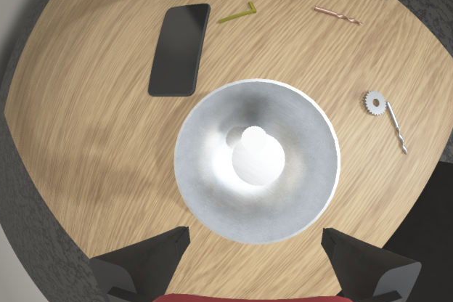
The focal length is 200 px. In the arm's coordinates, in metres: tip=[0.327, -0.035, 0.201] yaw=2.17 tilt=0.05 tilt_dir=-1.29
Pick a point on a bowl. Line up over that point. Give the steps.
Bowl: pixel (265, 178)
Going straight down, the gripper lands at: (261, 187)
Error right in the picture ≈ 0.005 m
Error up in the picture ≈ 0.012 m
Picture right, in the arm's axes = (cos(yaw), sin(yaw)) = (cos(2.17), sin(2.17)) = (-0.564, 0.826)
Picture up, in the arm's axes = (-sin(yaw), cos(yaw)) = (-0.826, -0.564)
Move = error right · picture right + error up · picture up = 0.005 · (-0.564, 0.826) + 0.012 · (-0.826, -0.564) = (-0.013, -0.003) m
Target = tip + move = (0.327, -0.035) + (-0.013, -0.003) = (0.314, -0.038) m
Distance to move = √((-0.013)² + (-0.003)²) = 0.013 m
Lined up before the move (within 0.02 m)? 0.013 < 0.02, so yes
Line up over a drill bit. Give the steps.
Drill bit: pixel (396, 125)
Going straight down, the gripper lands at: (261, 187)
Error right in the picture ≈ 0.193 m
Error up in the picture ≈ 0.090 m
Picture right, in the arm's axes = (cos(yaw), sin(yaw)) = (cos(2.17), sin(2.17)) = (-0.564, 0.826)
Picture up, in the arm's axes = (-sin(yaw), cos(yaw)) = (-0.826, -0.564)
Move = error right · picture right + error up · picture up = 0.193 · (-0.564, 0.826) + 0.090 · (-0.826, -0.564) = (-0.183, 0.109) m
Target = tip + move = (0.327, -0.035) + (-0.183, 0.109) = (0.144, 0.074) m
Distance to move = √((-0.183)² + 0.109²) = 0.213 m
Lined up before the move (within 0.02 m)? 0.213 ≥ 0.02, so no
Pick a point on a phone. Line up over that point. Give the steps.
Phone: pixel (178, 51)
Going straight down, the gripper lands at: (261, 187)
Error right in the picture ≈ -0.116 m
Error up in the picture ≈ 0.190 m
Picture right, in the arm's axes = (cos(yaw), sin(yaw)) = (cos(2.17), sin(2.17)) = (-0.564, 0.826)
Picture up, in the arm's axes = (-sin(yaw), cos(yaw)) = (-0.826, -0.564)
Move = error right · picture right + error up · picture up = -0.116 · (-0.564, 0.826) + 0.190 · (-0.826, -0.564) = (-0.092, -0.203) m
Target = tip + move = (0.327, -0.035) + (-0.092, -0.203) = (0.235, -0.238) m
Distance to move = √((-0.092)² + (-0.203)²) = 0.223 m
Lined up before the move (within 0.02 m)? 0.223 ≥ 0.02, so no
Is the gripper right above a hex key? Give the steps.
Hex key: pixel (239, 14)
Going straight down, the gripper lands at: (261, 187)
Error right in the picture ≈ -0.030 m
Error up in the picture ≈ 0.245 m
Picture right, in the arm's axes = (cos(yaw), sin(yaw)) = (cos(2.17), sin(2.17)) = (-0.564, 0.826)
Picture up, in the arm's axes = (-sin(yaw), cos(yaw)) = (-0.826, -0.564)
Move = error right · picture right + error up · picture up = -0.030 · (-0.564, 0.826) + 0.245 · (-0.826, -0.564) = (-0.185, -0.163) m
Target = tip + move = (0.327, -0.035) + (-0.185, -0.163) = (0.142, -0.198) m
Distance to move = √((-0.185)² + (-0.163)²) = 0.247 m
Lined up (within 0.02 m)? 0.247 ≥ 0.02, so no
